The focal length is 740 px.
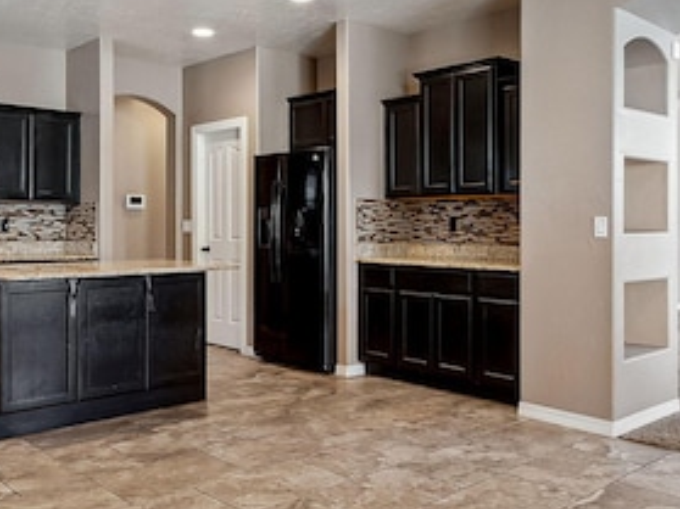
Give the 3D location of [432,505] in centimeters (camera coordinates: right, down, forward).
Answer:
(40, 108, 329)

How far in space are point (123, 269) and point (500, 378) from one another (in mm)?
2614

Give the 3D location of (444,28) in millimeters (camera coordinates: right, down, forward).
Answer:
(875, -1912, 6176)

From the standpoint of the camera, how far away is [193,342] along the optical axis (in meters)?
4.94

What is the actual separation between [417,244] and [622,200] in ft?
6.83

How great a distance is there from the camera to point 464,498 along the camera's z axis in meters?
3.38

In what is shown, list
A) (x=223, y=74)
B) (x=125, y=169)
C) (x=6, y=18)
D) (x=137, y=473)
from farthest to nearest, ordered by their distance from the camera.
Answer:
(x=125, y=169), (x=223, y=74), (x=6, y=18), (x=137, y=473)

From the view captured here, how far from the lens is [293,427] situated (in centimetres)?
450

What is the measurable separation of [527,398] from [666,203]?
1542 millimetres

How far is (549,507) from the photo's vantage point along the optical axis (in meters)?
3.29

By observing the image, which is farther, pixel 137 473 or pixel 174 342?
pixel 174 342

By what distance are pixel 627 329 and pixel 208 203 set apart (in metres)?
4.18

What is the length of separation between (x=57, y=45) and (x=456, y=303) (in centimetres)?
437

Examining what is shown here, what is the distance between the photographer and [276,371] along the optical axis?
245 inches

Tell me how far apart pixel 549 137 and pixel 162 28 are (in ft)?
11.2

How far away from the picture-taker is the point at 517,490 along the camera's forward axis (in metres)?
3.49

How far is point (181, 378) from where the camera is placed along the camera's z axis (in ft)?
16.1

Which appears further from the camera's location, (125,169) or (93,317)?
(125,169)

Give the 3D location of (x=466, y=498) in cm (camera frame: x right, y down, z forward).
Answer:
(56, 108, 338)

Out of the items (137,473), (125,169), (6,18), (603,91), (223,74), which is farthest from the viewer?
(125,169)

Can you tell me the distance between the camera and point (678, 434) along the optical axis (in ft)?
14.4

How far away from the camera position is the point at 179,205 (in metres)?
7.63

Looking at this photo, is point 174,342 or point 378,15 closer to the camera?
point 174,342
